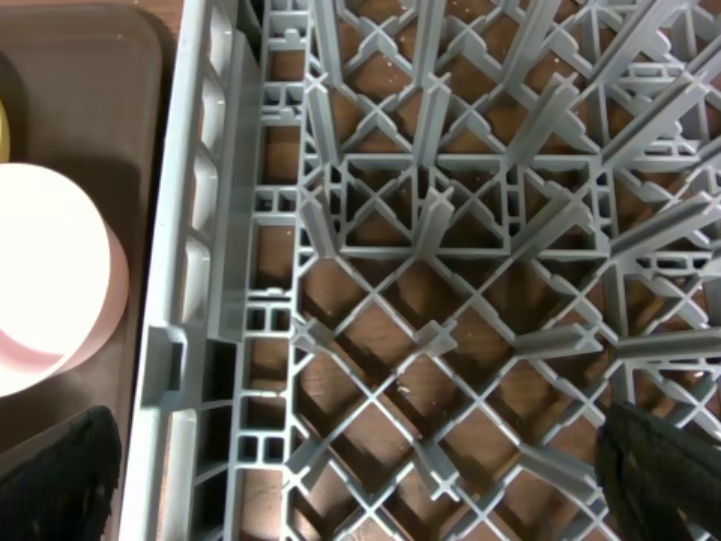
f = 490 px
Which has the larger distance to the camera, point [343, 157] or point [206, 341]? point [343, 157]
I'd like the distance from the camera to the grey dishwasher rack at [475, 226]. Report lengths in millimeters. 279
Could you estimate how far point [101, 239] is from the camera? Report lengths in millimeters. 247
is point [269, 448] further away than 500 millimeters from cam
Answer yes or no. no
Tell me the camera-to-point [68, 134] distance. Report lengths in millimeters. 307
